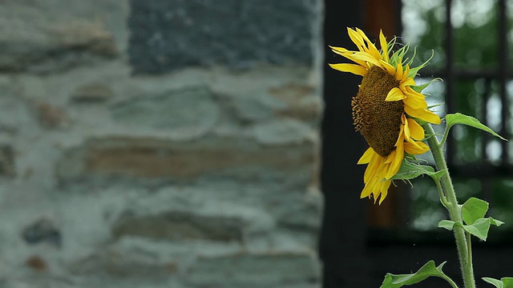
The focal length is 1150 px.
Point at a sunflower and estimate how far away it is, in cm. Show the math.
Pixel: (385, 108)
Edges: (379, 33), (382, 201)
Span in pixels = √((382 - 379)² + (201 - 33)²) = 168 px
Actual span ≈ 19.5 cm
Depth = focal length · actual span / span in pixels = 1150 · 19.5 / 168 = 133.5 cm
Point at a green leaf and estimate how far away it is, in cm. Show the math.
Pixel: (468, 122)
Edges: (446, 116), (506, 140)
Span in pixels = √((506 - 446)² + (140 - 116)²) = 65 px
Actual span ≈ 7.5 cm
Depth = focal length · actual span / span in pixels = 1150 · 7.5 / 65 = 132.7 cm
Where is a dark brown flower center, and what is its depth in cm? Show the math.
Pixel: (377, 111)
Edges: (373, 66), (381, 155)
Span in pixels = √((381 - 373)² + (155 - 66)²) = 89 px
Actual span ≈ 10.3 cm
Depth = focal length · actual span / span in pixels = 1150 · 10.3 / 89 = 133.1 cm
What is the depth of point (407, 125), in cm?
130.8
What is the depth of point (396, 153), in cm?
132.3
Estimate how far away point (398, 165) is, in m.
1.311
